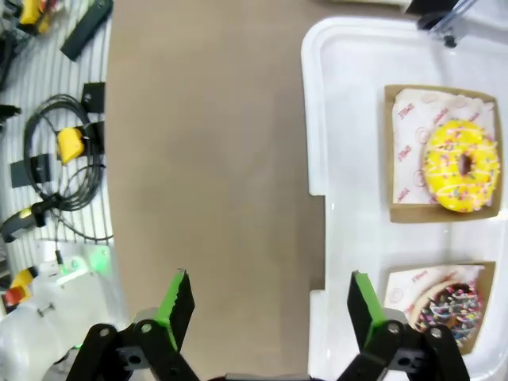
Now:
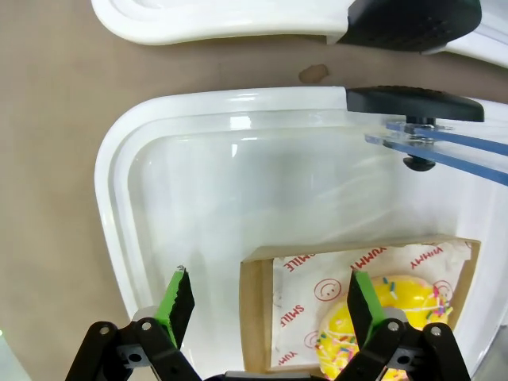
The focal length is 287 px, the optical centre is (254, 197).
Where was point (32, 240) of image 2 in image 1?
[215, 108]
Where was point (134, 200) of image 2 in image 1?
[321, 64]
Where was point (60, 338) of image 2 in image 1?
[203, 208]
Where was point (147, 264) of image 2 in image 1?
[324, 102]
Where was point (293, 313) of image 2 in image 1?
[405, 149]
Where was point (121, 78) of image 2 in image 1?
[305, 15]
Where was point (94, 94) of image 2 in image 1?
[288, 21]
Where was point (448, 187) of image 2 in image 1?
[472, 80]
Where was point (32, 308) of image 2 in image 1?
[183, 178]
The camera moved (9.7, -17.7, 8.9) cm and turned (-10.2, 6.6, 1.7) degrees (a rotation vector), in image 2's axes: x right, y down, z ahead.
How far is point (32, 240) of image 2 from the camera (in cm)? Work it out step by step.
In image 1: (215, 108)
Lens distortion: too large to triangulate
Estimated depth ≈ 17.7 cm
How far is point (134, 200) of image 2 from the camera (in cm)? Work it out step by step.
In image 1: (321, 64)
Lens distortion: too large to triangulate
Estimated depth ≈ 14.4 cm
